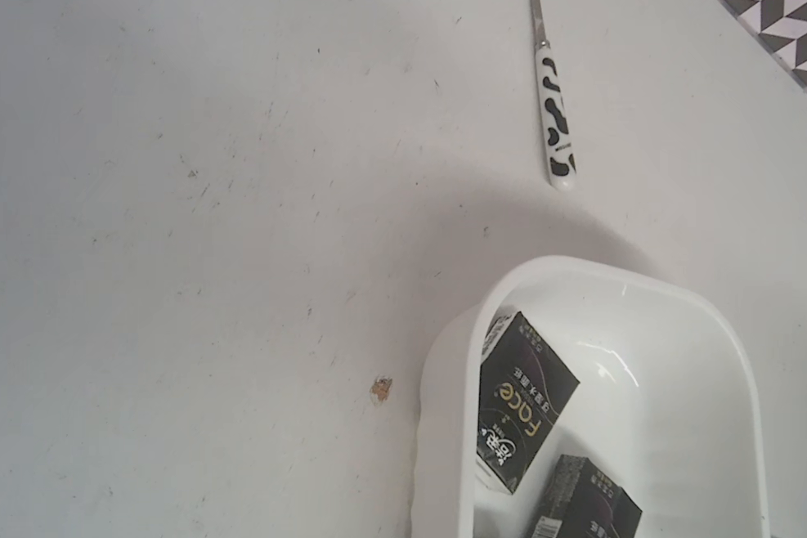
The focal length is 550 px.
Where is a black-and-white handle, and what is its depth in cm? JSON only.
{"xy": [550, 99], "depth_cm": 33.6}
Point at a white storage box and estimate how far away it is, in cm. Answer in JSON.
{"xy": [660, 416], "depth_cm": 30.7}
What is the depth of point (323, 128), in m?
0.27
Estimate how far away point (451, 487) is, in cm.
20.4
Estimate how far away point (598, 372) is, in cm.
31.5
